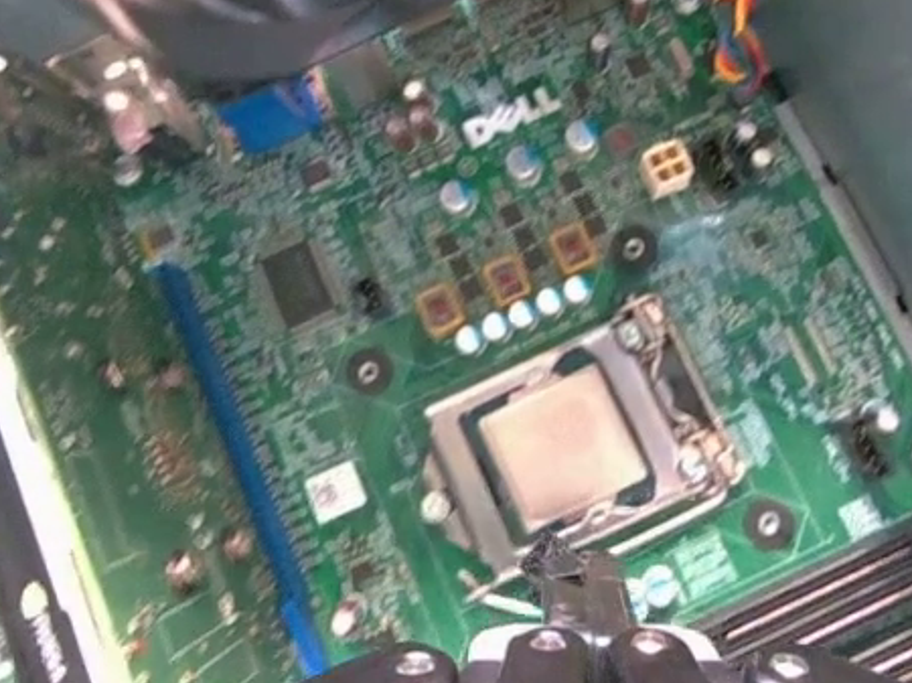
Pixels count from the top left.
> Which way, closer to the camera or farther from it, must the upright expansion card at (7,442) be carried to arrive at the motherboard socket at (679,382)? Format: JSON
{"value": "farther"}
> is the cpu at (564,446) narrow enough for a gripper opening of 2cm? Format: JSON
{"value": false}
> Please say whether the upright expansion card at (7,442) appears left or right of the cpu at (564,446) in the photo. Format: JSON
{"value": "left"}
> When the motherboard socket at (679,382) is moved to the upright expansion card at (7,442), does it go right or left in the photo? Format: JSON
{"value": "left"}
